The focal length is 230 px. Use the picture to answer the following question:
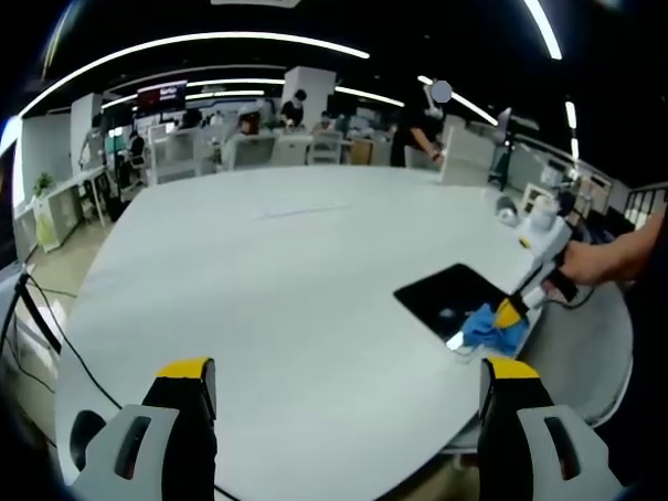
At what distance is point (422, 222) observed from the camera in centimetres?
67.3

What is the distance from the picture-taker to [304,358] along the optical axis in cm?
25.8

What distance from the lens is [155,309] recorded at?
0.928 feet

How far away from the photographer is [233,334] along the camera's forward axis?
275 mm

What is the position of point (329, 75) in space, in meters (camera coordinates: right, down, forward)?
(-0.120, -3.751, 3.997)

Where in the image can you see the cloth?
(495, 330)

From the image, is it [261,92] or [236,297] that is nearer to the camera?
[236,297]

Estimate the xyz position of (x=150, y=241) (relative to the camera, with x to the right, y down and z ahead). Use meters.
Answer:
(-0.456, -0.027, 0.451)

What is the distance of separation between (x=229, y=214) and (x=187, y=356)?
451 millimetres

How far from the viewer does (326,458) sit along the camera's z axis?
0.155m

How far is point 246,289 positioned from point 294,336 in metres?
0.121

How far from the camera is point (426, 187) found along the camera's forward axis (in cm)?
112.4

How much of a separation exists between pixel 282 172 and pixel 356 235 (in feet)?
2.252

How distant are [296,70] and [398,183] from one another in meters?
4.453

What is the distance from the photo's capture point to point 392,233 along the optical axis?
58.0 cm

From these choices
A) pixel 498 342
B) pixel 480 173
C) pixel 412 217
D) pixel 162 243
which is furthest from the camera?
pixel 480 173

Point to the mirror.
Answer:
(445, 299)

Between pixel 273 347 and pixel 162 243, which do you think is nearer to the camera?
pixel 273 347

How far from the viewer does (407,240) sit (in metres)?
0.555
